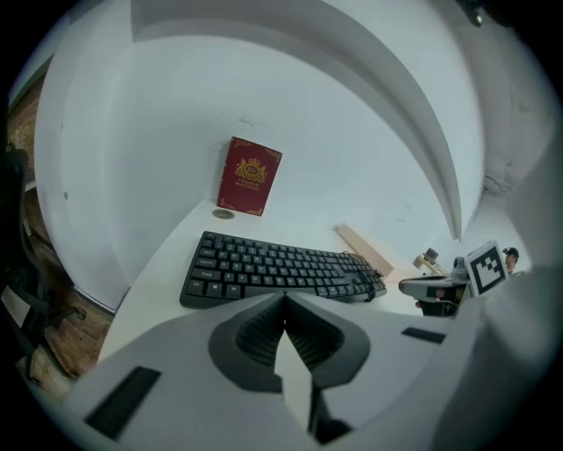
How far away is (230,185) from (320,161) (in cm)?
33.0

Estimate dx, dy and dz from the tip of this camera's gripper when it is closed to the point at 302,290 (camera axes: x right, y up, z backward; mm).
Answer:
(24, -46, -81)

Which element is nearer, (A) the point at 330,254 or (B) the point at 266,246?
(B) the point at 266,246

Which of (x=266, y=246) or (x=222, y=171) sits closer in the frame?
(x=266, y=246)

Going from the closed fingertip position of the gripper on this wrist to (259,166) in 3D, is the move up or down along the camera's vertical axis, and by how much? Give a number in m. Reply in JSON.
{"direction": "up", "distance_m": 0.231}

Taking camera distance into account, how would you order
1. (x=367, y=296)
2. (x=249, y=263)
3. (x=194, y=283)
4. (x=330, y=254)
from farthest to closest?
1. (x=330, y=254)
2. (x=367, y=296)
3. (x=249, y=263)
4. (x=194, y=283)

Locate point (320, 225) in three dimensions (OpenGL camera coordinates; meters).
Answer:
(0.174, -0.001, -0.578)

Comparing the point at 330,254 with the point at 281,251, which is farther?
the point at 330,254

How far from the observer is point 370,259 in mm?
400

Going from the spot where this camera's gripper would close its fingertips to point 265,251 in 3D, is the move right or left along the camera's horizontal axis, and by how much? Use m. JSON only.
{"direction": "left", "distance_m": 0.037}

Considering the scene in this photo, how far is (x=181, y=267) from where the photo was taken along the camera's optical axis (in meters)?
0.184

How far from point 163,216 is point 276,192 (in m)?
0.438

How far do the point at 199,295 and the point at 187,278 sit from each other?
3.0 cm

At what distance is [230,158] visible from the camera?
1.144 ft

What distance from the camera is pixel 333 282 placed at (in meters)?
0.221

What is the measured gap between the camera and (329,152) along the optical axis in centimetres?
44.2

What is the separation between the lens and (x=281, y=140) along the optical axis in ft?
1.288

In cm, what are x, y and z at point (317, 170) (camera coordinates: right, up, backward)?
(13.2, 20.6, -46.4)

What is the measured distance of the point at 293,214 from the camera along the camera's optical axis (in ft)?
1.712

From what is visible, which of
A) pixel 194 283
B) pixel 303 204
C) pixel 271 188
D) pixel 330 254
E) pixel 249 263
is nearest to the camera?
pixel 194 283

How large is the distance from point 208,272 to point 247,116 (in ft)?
1.433

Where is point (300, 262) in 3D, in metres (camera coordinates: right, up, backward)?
(0.036, -0.069, -0.245)

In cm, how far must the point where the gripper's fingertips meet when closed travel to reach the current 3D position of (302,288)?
9.7

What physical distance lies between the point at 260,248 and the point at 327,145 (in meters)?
0.437

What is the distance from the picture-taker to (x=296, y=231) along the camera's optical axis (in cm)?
45.7

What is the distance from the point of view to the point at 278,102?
13.00 inches

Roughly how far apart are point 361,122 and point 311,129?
22.9cm
